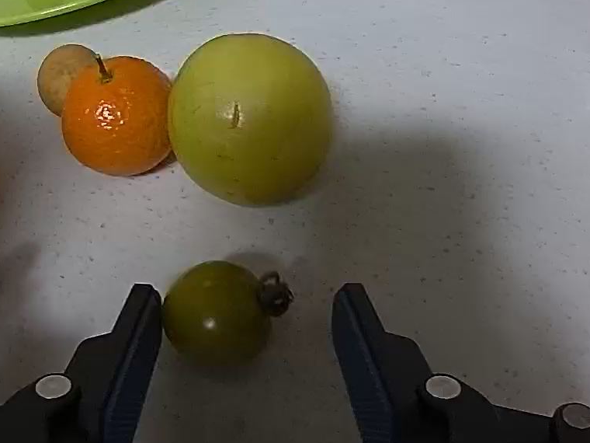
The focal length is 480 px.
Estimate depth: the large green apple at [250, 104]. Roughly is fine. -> ~12 centimetres.
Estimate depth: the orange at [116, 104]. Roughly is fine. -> ~14 centimetres.
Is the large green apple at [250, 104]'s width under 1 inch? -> No.
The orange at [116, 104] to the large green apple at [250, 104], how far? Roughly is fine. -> ~4 centimetres.
